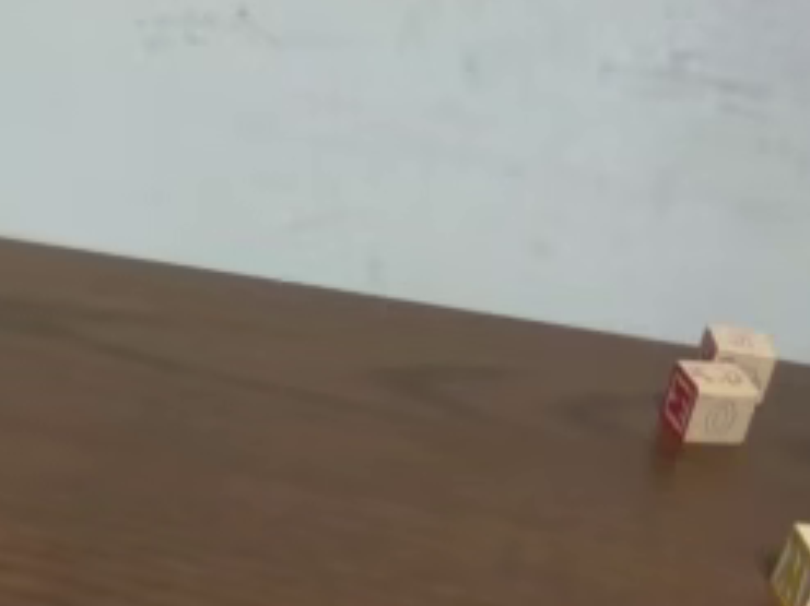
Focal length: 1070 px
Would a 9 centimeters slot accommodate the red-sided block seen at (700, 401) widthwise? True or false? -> true
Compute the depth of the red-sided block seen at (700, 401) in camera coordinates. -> Depth: 19.1 inches.
